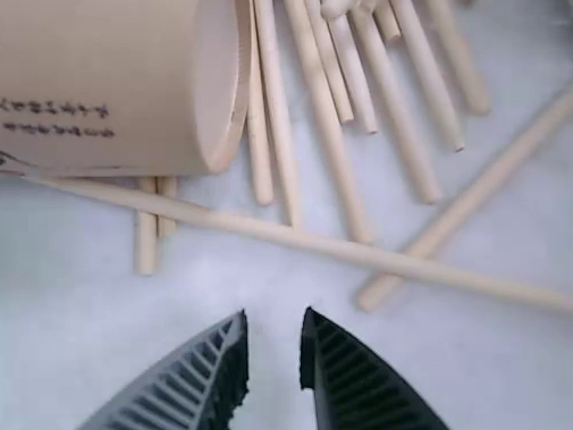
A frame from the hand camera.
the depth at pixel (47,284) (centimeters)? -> about 17.3 cm
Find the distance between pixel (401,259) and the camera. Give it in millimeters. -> about 165 mm
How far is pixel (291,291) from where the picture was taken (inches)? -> about 6.7 in
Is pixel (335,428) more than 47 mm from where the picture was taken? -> yes
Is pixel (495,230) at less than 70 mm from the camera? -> no
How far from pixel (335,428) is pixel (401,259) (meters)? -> about 0.084 m
